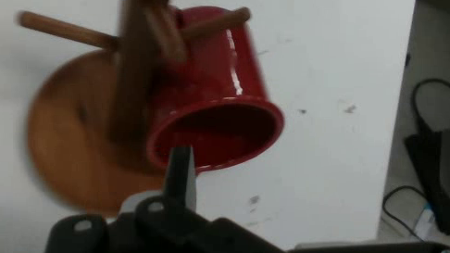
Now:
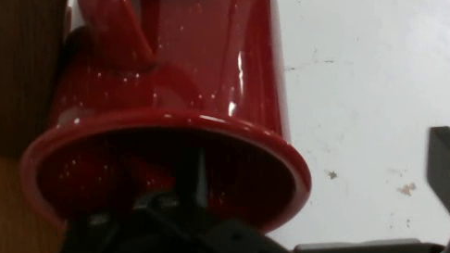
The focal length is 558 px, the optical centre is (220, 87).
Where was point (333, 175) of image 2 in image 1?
[303, 111]
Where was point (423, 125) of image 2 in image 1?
[354, 68]
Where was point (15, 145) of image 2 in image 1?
[123, 132]
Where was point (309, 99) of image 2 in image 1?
[280, 68]
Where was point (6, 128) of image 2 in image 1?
[120, 124]
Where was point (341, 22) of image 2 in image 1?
[291, 12]
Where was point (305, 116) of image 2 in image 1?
[279, 79]
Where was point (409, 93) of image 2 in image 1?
[343, 49]
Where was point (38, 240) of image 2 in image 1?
[147, 180]
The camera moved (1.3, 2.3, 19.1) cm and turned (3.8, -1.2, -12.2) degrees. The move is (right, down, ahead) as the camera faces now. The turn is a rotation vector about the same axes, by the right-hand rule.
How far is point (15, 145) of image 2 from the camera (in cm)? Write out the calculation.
Same point in image 1: (123, 132)
Lens distortion: small
With the camera's turn undone = (123, 132) rotated by (-3.8, 1.2, 12.2) degrees = (123, 149)
Disparity in x = 123 - 15 = 108 px
Pixels from centre = 123 - 220 = -97 px
Depth = (focal length * move right - pixels from centre * move ahead) / disparity = (558 * 1.3 - (-97) * 19.1) / 108 = (725.4 - (-1852.7)) / 108 = 2578.1 / 108 = 23.9 cm
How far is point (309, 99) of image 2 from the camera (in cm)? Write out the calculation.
Same point in image 1: (280, 68)
Lens distortion: small
With the camera's turn undone = (280, 68) rotated by (-3.8, 1.2, 12.2) degrees = (291, 119)
Disparity in y = 119 - 99 = 20 px
Pixels from centre = 119 - 87 = 32 px
Depth = (focal length * move down - pixels from centre * move ahead) / disparity = (558 * 2.3 - 32 * 19.1) / 20 = (1283.4 - 611.2) / 20 = 672.2 / 20 = 33.6 cm
